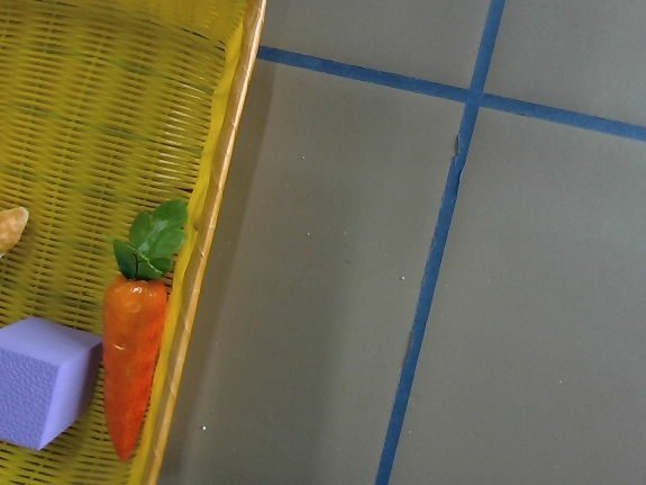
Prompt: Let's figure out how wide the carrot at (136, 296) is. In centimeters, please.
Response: 4.1

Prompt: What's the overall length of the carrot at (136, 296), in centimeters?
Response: 16.3

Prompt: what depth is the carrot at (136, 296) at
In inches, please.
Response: 14.0

